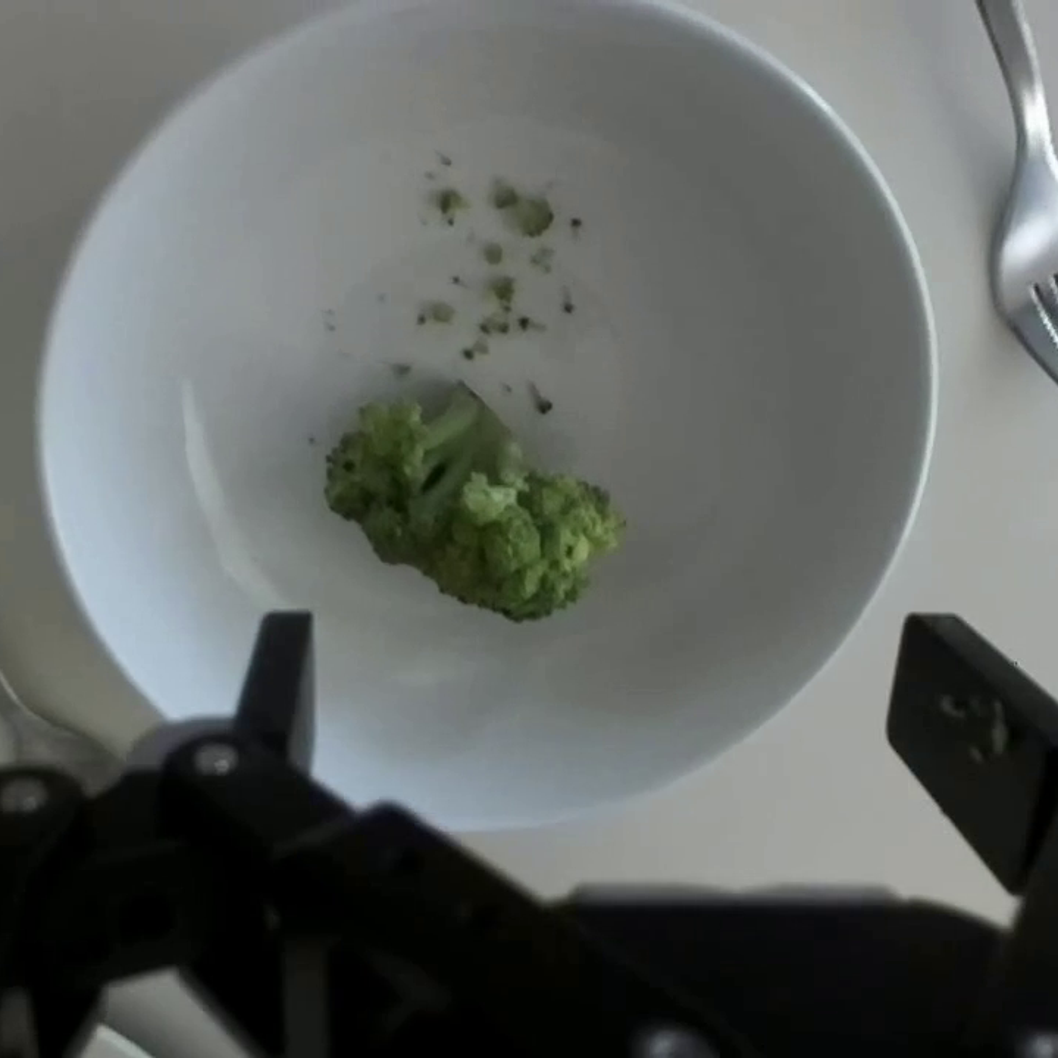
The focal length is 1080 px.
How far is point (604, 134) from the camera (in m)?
0.23
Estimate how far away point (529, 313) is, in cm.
25.3
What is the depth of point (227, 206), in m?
0.22
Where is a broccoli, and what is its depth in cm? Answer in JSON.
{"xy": [498, 526], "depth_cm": 23.5}
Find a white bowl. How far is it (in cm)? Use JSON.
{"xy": [733, 365], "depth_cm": 25.1}
